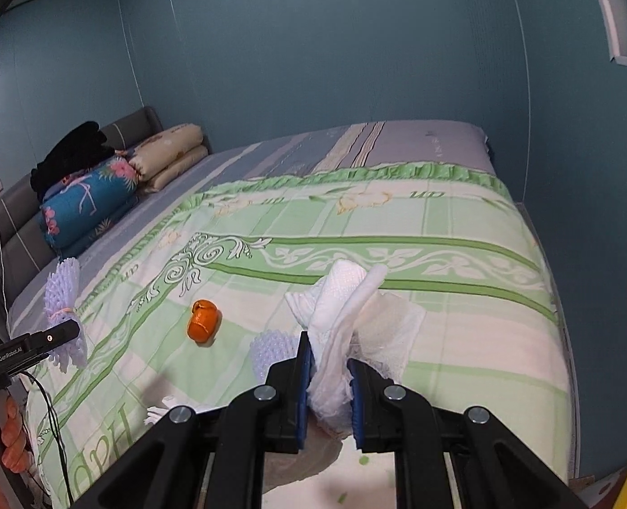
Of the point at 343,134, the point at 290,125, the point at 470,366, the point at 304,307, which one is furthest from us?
the point at 290,125

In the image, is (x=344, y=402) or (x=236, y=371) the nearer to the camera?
(x=344, y=402)

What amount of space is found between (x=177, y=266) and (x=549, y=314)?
0.653 m

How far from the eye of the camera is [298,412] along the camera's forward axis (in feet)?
0.235

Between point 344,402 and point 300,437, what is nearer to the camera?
point 300,437

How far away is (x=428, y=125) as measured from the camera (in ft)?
3.616

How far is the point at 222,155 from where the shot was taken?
1.656 meters

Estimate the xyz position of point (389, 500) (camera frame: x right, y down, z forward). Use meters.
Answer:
(0.055, 0.185, 0.140)

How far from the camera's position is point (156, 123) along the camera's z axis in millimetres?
1881

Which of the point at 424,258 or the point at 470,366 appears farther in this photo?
the point at 424,258

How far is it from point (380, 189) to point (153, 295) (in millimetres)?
505

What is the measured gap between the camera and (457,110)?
1.127 m

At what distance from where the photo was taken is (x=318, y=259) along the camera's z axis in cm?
41.9

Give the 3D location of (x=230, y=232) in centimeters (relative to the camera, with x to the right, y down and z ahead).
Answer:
(-18.2, -4.8, 59.0)

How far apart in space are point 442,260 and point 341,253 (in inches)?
5.86

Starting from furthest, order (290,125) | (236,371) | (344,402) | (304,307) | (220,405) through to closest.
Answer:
1. (290,125)
2. (236,371)
3. (220,405)
4. (304,307)
5. (344,402)

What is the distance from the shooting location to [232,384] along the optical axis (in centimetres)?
28.5

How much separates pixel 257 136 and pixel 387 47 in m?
0.992

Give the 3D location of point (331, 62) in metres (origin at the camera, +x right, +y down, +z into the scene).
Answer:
(0.080, -1.038, 1.230)

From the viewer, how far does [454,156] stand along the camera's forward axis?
2.369ft

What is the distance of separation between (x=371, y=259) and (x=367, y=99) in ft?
4.146

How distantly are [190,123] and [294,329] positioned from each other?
206.2cm

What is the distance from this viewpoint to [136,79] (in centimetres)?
168.3
